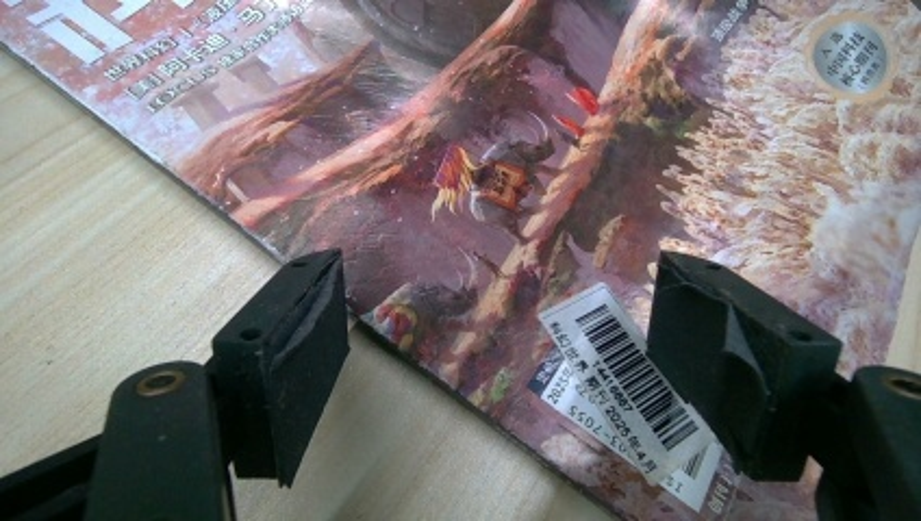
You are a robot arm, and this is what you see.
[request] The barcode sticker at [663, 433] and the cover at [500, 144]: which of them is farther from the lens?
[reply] cover
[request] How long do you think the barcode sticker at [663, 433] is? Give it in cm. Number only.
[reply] 4.0
